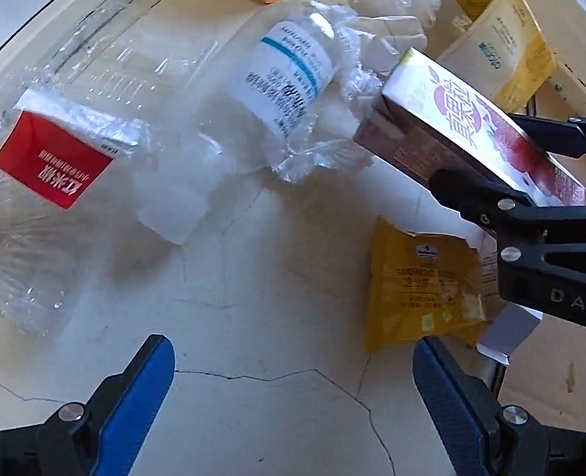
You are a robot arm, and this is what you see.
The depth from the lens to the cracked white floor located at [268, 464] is 15.0 cm.
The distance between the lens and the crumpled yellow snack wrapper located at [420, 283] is 16.6 cm.
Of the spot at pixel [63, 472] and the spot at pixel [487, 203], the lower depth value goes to the spot at pixel [63, 472].
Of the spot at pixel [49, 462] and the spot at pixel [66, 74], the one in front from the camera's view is the spot at pixel [49, 462].
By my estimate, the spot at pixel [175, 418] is 14.5 cm from the camera.
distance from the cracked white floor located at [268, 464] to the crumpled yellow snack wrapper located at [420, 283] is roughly 11.6 cm
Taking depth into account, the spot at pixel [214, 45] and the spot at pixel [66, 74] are 9.7 cm apart.
